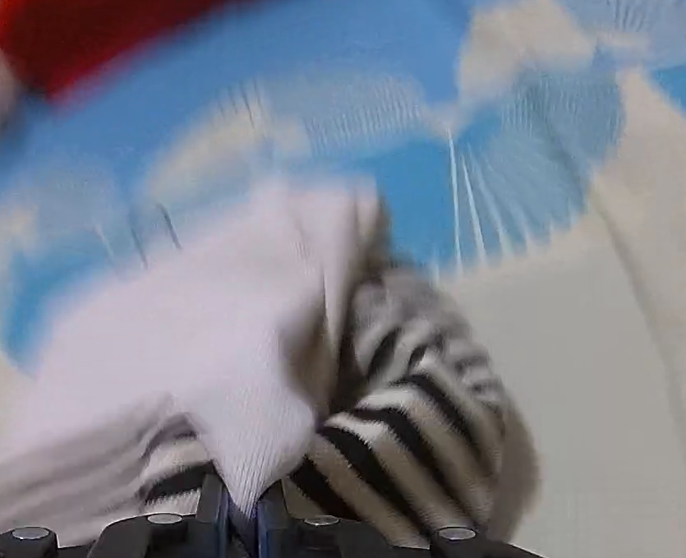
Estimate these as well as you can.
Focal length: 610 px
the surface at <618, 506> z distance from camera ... 20.9 centimetres
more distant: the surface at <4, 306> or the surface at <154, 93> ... the surface at <154, 93>
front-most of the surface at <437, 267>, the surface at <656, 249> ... the surface at <656, 249>
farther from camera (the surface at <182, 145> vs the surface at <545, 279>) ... the surface at <182, 145>
